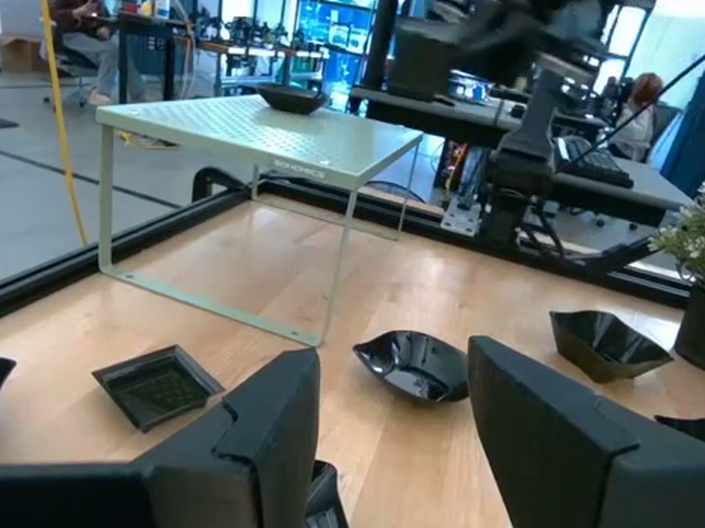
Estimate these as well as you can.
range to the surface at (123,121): 395 mm.
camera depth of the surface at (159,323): 401 mm.
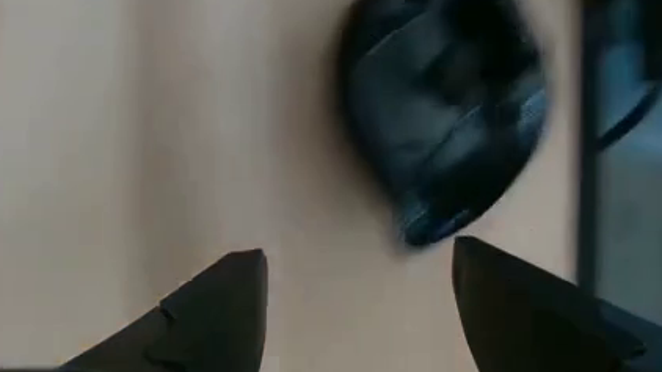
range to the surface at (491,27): 168 mm.
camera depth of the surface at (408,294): 193 mm.
